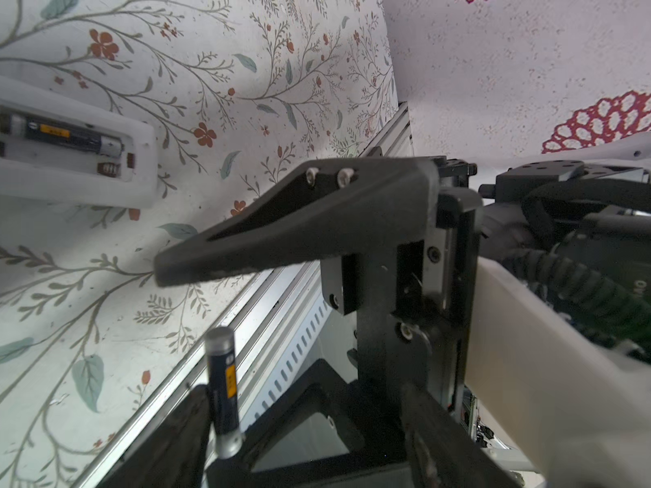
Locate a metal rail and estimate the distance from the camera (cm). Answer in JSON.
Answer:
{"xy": [269, 295], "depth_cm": 27.7}

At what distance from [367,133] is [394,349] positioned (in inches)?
16.08

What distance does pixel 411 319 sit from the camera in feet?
0.337

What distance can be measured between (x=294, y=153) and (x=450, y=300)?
24.2 cm

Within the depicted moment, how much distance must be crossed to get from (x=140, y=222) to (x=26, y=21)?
106 millimetres

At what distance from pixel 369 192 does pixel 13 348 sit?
0.185m

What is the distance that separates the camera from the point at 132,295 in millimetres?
171

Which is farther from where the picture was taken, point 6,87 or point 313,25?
point 313,25

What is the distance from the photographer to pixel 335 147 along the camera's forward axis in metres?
0.375

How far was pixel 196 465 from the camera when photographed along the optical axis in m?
0.077

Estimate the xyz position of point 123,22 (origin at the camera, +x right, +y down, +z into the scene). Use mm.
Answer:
(-125, -128, 161)

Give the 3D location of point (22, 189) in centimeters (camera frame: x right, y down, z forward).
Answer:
(-13.8, -2.3, 11.6)

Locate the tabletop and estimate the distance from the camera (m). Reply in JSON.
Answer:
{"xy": [49, 295], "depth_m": 0.137}

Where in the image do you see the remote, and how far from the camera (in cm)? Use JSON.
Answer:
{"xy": [49, 186], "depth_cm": 12.3}

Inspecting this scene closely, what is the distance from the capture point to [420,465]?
0.255 feet

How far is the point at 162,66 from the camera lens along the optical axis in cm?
18.1

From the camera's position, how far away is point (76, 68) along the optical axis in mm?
143

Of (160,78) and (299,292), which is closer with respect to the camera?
(160,78)

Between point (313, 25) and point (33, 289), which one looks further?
point (313, 25)

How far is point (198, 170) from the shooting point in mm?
207
